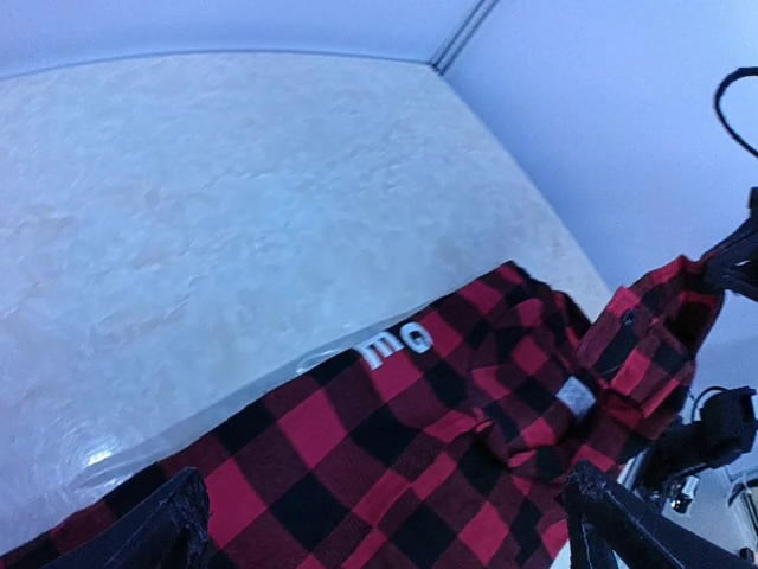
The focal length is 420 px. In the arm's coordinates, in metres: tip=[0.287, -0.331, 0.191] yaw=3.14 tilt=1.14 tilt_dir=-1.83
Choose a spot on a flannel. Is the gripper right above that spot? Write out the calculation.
Flannel: at (424, 449)
Where the gripper would land: (253, 516)
Error right in the image ≈ 0.108 m
Error up in the image ≈ 0.051 m
Image right, in the arm's axes = (cos(yaw), sin(yaw)) = (cos(3.14), sin(3.14)) = (-1.000, 0.002)
Image up, in the arm's axes = (-sin(yaw), cos(yaw)) = (-0.002, -1.000)
Move = error right · image right + error up · image up = 0.108 · (-1.000, 0.002) + 0.051 · (-0.002, -1.000) = (-0.108, -0.051) m
Target = tip + move = (0.287, -0.331) + (-0.108, -0.051) = (0.179, -0.382) m
Distance to move = √((-0.108)² + (-0.051)²) = 0.119 m
Lined up (within 0.02 m)? 0.119 ≥ 0.02, so no
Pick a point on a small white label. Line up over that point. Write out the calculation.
Small white label: at (575, 394)
Where the gripper would land: (253, 516)
Error right in the image ≈ 0.316 m
Error up in the image ≈ 0.121 m
Image right, in the arm's axes = (cos(yaw), sin(yaw)) = (cos(3.14), sin(3.14)) = (-1.000, 0.002)
Image up, in the arm's axes = (-sin(yaw), cos(yaw)) = (-0.002, -1.000)
Move = error right · image right + error up · image up = 0.316 · (-1.000, 0.002) + 0.121 · (-0.002, -1.000) = (-0.316, -0.120) m
Target = tip + move = (0.287, -0.331) + (-0.316, -0.120) = (-0.029, -0.451) m
Distance to move = √((-0.316)² + (-0.120)²) = 0.338 m
Lined up already (within 0.02 m)? 0.338 ≥ 0.02, so no
